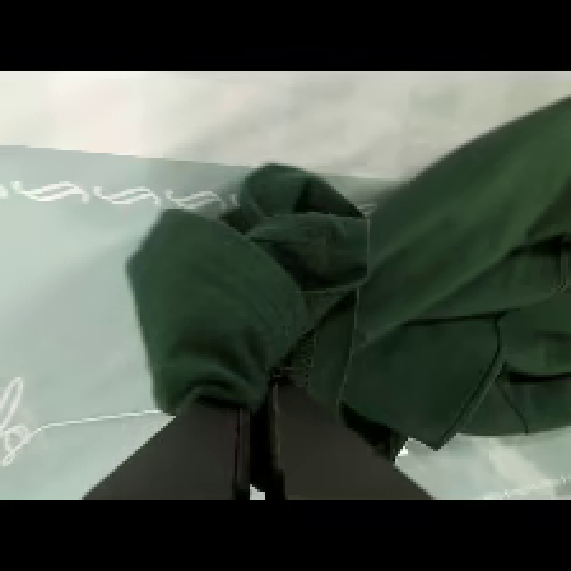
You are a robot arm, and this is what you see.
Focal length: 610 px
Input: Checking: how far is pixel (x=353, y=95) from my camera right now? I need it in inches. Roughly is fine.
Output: Approximately 13in.
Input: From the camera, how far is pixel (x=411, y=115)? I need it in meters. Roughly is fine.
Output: It's roughly 0.35m from the lens.
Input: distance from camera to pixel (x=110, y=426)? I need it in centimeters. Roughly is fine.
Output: Roughly 31cm from the viewpoint.
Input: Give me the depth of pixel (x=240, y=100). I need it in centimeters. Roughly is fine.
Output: About 30cm from the camera.
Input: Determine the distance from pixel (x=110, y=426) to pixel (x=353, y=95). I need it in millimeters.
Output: I'd say 215mm.
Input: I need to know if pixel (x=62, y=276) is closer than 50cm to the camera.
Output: yep
